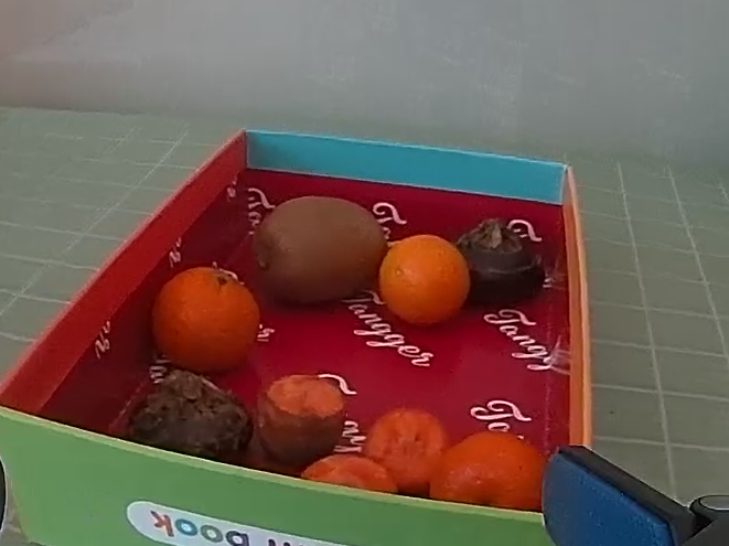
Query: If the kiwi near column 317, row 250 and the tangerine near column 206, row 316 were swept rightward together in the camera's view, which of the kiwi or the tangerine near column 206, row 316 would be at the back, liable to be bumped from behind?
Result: The tangerine.
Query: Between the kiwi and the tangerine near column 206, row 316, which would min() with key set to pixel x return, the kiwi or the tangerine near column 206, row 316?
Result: The tangerine.
